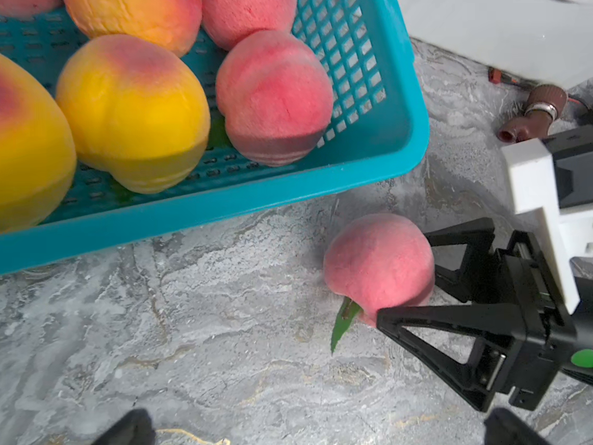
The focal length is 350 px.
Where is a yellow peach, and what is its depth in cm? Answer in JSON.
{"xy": [129, 96], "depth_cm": 17.6}
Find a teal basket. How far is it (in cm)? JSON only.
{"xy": [341, 4], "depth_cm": 23.7}
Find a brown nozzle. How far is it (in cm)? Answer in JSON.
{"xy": [528, 126], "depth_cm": 37.5}
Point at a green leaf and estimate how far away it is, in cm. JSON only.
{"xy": [348, 312], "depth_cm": 25.2}
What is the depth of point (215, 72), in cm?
27.3
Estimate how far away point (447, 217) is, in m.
0.339
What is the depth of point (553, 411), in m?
0.347
